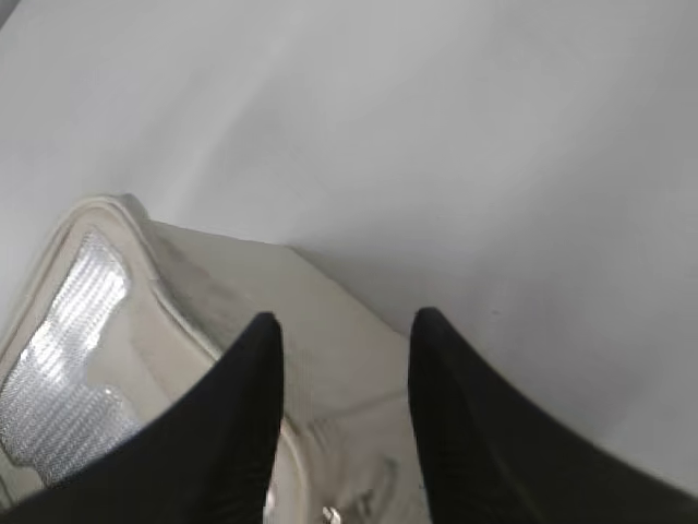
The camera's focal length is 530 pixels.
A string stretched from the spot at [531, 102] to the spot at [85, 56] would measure 41.5cm.
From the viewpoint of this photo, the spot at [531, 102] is 29.4cm away.
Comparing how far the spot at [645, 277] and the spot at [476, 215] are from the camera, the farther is the spot at [476, 215].
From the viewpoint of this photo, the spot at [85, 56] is 50.3cm away.
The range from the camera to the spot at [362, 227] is 33.0cm.
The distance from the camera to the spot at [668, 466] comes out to 23.8cm.
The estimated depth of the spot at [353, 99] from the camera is 34.9cm.
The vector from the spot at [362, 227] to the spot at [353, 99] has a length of 8.6cm.
